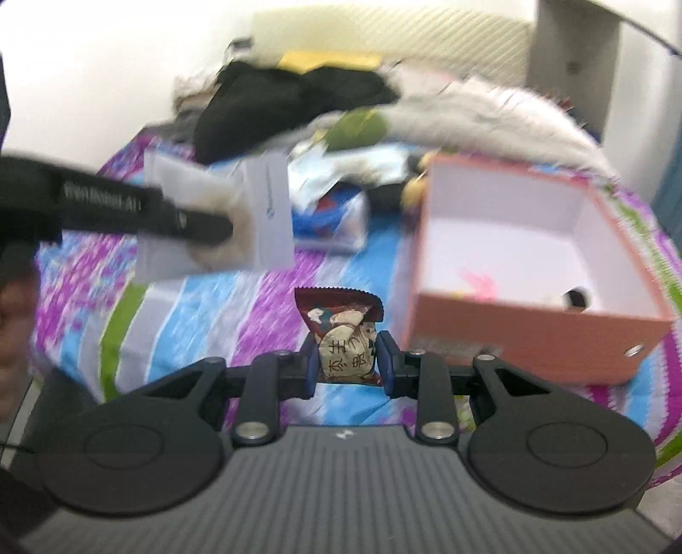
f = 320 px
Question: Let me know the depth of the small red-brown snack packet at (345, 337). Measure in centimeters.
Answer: 12.7

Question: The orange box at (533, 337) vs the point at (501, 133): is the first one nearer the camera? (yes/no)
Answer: yes

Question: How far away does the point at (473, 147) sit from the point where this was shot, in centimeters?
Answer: 71.5

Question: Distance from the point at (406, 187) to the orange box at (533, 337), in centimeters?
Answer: 30.8

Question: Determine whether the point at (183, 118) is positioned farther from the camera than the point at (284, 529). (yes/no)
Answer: yes

